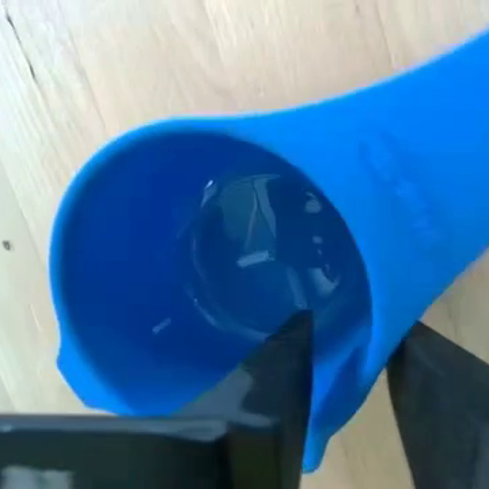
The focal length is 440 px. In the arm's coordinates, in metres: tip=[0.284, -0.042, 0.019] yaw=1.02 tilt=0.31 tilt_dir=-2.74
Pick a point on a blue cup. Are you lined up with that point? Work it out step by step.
Blue cup: at (242, 231)
Where the gripper would land: (355, 306)
Gap right in the picture ≈ -0.034 m
Gap up in the picture ≈ 0.020 m
Picture right, in the arm's axes = (cos(yaw), sin(yaw)) = (cos(1.02), sin(1.02)) = (0.523, 0.852)
Picture up, in the arm's axes = (-sin(yaw), cos(yaw)) = (-0.852, 0.523)
Move = gap right × picture right + gap up × picture up = -0.034 × (0.523, 0.852) + 0.020 × (-0.852, 0.523) = (-0.035, -0.019) m
New position = tip + move = (0.284, -0.042) + (-0.035, -0.019) = (0.249, -0.061) m
Distance to move = √((-0.035)² + (-0.019)²) = 0.040 m
Lined up (within 0.02 m)? 0.040 ≥ 0.02, so no
